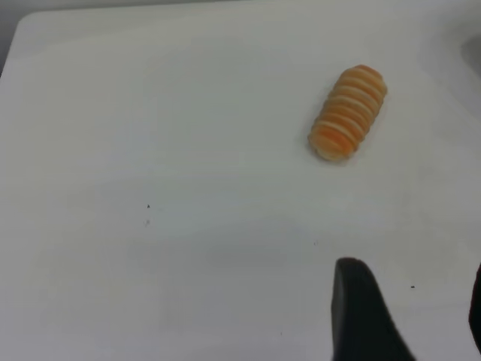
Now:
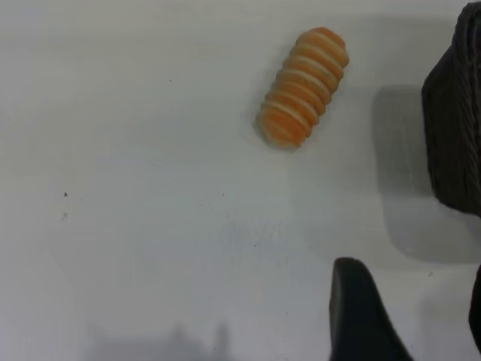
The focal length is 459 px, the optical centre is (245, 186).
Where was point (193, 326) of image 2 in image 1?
[260, 314]
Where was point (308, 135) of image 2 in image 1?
[356, 150]
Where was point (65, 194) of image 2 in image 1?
[147, 207]
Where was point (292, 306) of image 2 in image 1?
hidden
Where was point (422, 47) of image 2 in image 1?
[456, 79]
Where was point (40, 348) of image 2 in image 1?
[124, 332]
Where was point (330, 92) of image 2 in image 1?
[373, 114]
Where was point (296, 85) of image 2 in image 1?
[342, 107]
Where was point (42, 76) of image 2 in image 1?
[131, 118]
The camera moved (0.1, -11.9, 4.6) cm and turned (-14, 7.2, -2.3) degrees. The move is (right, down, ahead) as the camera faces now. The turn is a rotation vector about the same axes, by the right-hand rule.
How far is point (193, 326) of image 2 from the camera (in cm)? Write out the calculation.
Same point in image 1: (260, 314)
Lens distortion: small
With the camera's turn undone = (260, 314) rotated by (14, -7.2, 2.3) degrees = (200, 198)
Parallax in y = 198 - 326 = -128 px
Pixels from centre = 198 - 186 = 12 px
Depth = (focal length * move down - pixels from centre * move ahead) / parallax = (459 * (-11.9) - 12 * 4.6) / (-128) = (-5462.1 - 55.2) / (-128) = -5517.3 / (-128) = 43.1 cm
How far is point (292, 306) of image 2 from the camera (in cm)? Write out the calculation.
Same point in image 1: hidden, so can't triangulate
Depth ~ 45.1 cm
